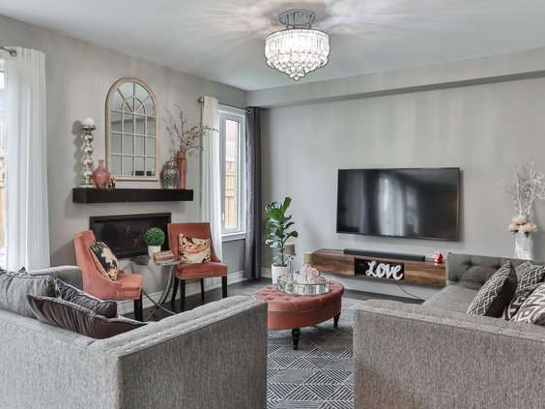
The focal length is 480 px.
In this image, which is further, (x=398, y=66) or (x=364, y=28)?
(x=398, y=66)

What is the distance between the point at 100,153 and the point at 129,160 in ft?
1.24

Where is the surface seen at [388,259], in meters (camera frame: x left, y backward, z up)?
(-1.29, -5.56, -0.62)

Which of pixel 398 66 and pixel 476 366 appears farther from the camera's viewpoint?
pixel 398 66

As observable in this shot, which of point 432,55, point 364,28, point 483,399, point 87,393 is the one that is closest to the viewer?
point 87,393

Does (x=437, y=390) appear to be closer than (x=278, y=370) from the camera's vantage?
Yes

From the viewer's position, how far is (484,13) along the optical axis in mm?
3818

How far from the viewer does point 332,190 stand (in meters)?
6.29

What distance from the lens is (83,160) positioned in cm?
430

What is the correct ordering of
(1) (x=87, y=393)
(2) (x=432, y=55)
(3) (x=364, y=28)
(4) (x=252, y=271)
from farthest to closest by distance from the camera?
1. (4) (x=252, y=271)
2. (2) (x=432, y=55)
3. (3) (x=364, y=28)
4. (1) (x=87, y=393)

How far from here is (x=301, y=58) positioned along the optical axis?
11.9 ft

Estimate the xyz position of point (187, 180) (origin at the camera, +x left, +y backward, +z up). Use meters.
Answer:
(1.01, -5.57, 0.29)

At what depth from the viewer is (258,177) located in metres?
6.62

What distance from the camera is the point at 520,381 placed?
6.16 ft

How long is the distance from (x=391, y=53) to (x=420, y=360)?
3.57 meters

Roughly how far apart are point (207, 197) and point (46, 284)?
3.71 m

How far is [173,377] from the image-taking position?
1.76 meters

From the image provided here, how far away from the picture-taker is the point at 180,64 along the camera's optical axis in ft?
16.8

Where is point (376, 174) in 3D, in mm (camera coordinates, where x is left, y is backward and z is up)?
(-1228, -5888, 362)

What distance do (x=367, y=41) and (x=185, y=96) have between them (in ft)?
7.17

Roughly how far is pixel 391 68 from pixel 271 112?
6.19 feet

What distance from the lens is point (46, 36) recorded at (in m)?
3.95

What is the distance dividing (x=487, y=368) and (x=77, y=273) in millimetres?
2545
